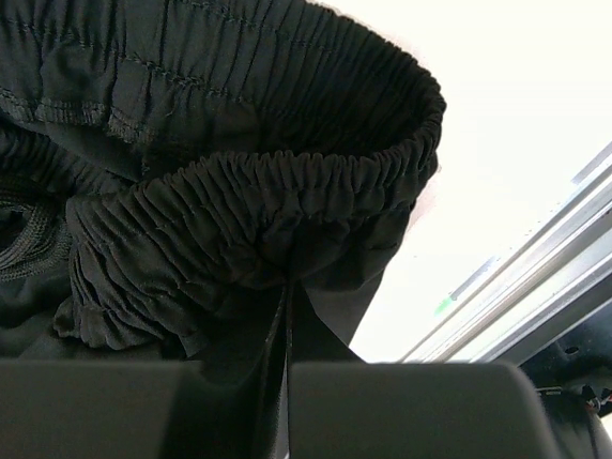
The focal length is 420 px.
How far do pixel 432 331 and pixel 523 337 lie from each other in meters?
0.045

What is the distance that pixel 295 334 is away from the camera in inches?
3.70

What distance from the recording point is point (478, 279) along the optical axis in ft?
0.680

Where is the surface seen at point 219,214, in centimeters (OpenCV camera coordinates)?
(-2.4, -0.4, 11.7)

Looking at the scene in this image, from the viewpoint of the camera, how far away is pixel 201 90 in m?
0.121

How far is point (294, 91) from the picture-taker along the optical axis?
124 mm

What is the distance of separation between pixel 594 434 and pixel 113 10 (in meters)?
0.250

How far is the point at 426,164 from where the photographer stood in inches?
4.77

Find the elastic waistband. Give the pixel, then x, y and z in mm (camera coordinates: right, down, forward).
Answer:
(254, 193), at (-14, -10, 115)

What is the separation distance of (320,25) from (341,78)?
15mm

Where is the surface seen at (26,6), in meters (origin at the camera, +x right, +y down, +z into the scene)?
(-0.072, -0.057, 0.108)

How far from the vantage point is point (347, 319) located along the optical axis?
0.161 m

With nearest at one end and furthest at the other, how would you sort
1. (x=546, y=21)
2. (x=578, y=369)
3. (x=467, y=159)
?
1. (x=546, y=21)
2. (x=467, y=159)
3. (x=578, y=369)

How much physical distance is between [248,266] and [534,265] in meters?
0.143

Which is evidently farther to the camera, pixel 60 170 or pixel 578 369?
pixel 578 369

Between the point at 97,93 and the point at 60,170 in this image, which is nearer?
the point at 97,93

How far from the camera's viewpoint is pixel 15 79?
0.119 meters

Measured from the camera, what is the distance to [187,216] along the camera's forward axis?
116 millimetres
